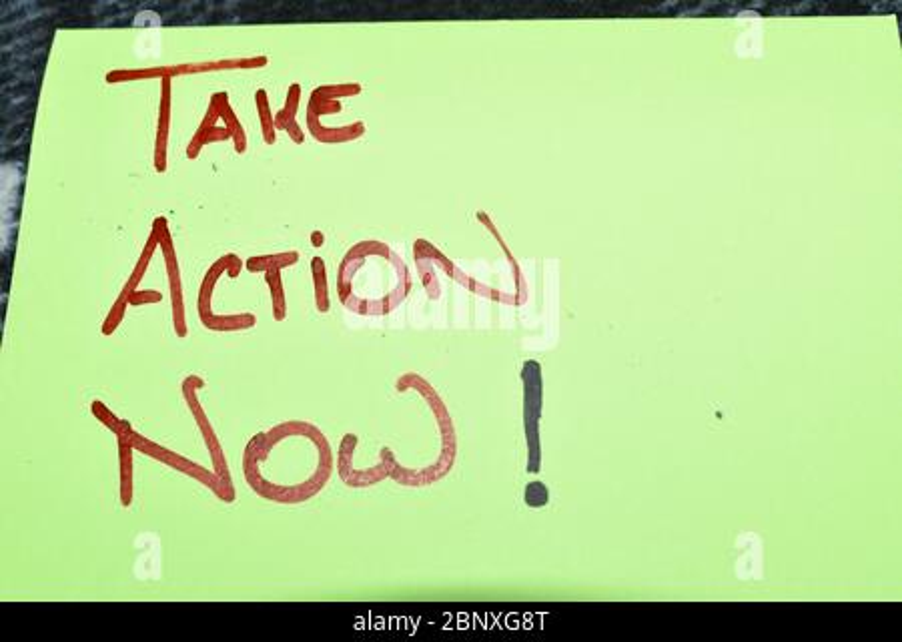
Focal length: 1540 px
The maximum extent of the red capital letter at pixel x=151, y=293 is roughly 11 millimetres.
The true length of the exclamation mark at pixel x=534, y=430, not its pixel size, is 13 millimetres.
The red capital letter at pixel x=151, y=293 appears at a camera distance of 138 millimetres.
